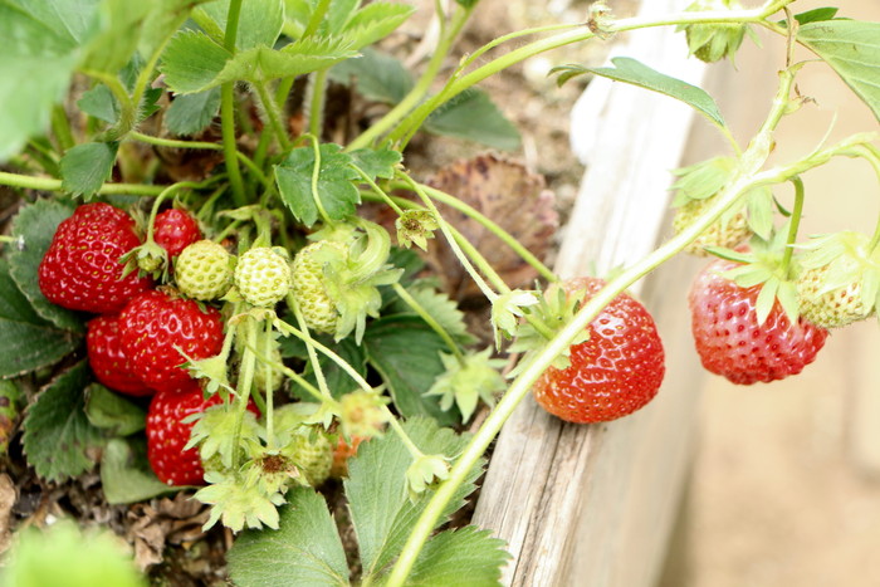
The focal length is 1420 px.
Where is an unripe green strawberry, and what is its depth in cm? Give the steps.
Location: (316, 285)
Edge pixels: (313, 243), (317, 331)
Span in the image = sqrt((317 - 313)^2 + (331 - 243)^2) = 88 px
Actual span: about 2.0 cm
Distance from the camera = focal length * actual span / span in the image = 1420 * 2.0 / 88 = 32.3 cm
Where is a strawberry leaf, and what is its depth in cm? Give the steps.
Location: (653, 83)
Edge pixels: (551, 69), (717, 104)
Span in the image = sqrt((717 - 551)^2 + (104 - 69)^2) = 170 px
Actual span: about 3.9 cm
Distance from the camera = focal length * actual span / span in the image = 1420 * 3.9 / 170 = 32.6 cm
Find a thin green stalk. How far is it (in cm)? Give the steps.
Location: (418, 87)
Edge pixels: (352, 150), (472, 9)
Span in the image = sqrt((472 - 352)^2 + (150 - 9)^2) = 185 px
Actual span: about 5.0 cm
Distance from the camera = focal length * actual span / span in the image = 1420 * 5.0 / 185 = 38.4 cm
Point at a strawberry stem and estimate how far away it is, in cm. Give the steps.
Location: (792, 226)
Edge pixels: (785, 278), (800, 177)
Span in the image = sqrt((800 - 785)^2 + (278 - 177)^2) = 102 px
Actual span: about 2.3 cm
Distance from the camera = focal length * actual span / span in the image = 1420 * 2.3 / 102 = 32.0 cm
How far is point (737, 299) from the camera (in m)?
0.344
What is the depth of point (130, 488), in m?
0.362
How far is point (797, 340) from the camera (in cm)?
33.9
